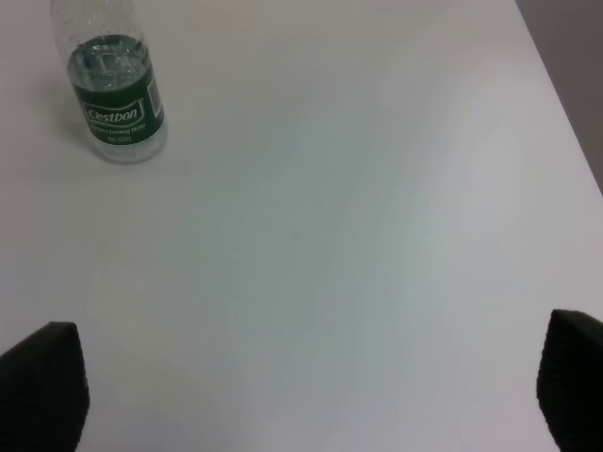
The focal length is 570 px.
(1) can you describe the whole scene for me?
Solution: the view looks down on a smooth, pale tabletop that's almost completely bare. a clear bottle with a green label is near the top left, cut off by the top of the frame. dark gripper fingers poke in from the lower left and lower right.
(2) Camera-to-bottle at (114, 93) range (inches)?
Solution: about 15.0 inches
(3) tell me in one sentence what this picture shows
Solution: a clear plastic bottle with a green label stands on a mostly empty pale surface, with two dark gripper fingers at the lower edges of the frame.
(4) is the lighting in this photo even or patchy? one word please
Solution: even
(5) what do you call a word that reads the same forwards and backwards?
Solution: a palindrome
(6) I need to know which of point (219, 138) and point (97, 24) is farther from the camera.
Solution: point (219, 138)
